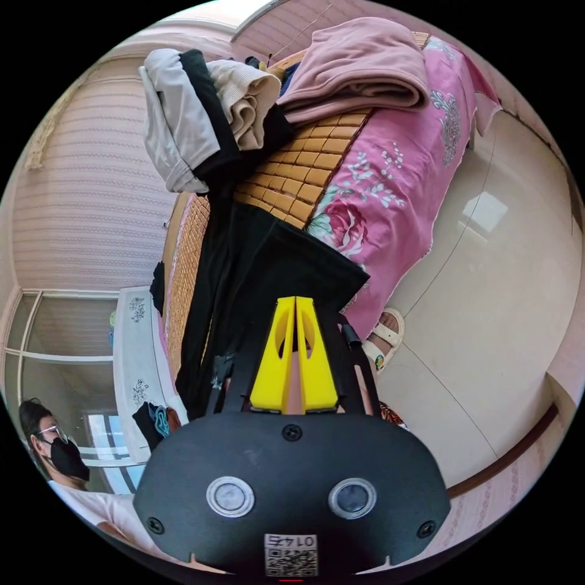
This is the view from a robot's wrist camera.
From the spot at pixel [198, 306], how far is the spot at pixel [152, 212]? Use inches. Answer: 81.7 inches
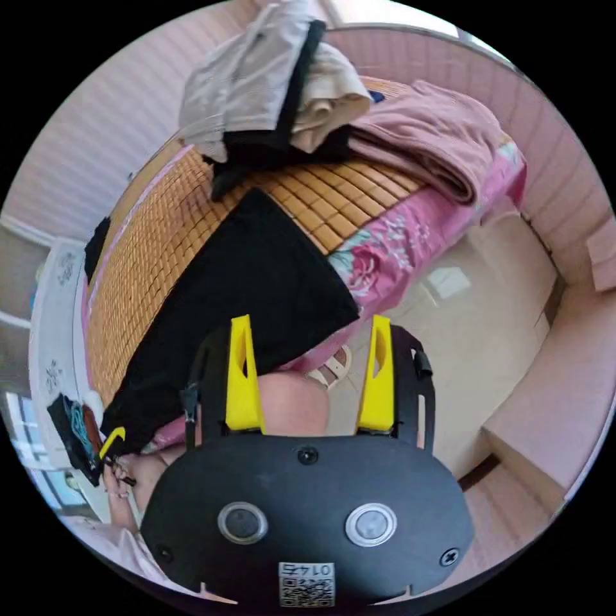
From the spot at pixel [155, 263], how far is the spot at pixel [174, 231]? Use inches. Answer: 4.4 inches
